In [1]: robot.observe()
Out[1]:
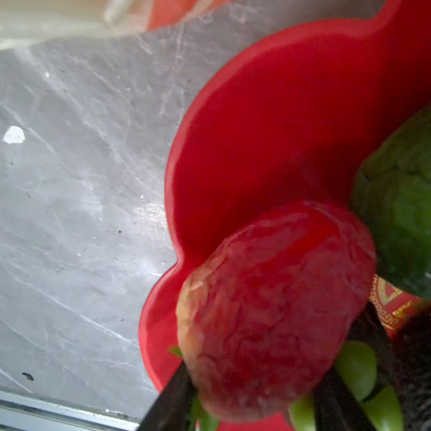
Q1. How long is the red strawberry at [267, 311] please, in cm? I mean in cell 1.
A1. 6.3

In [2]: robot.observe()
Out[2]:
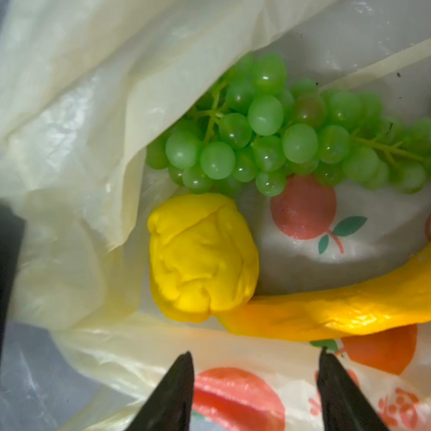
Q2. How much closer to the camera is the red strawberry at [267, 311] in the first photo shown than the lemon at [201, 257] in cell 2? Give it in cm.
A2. 6.3

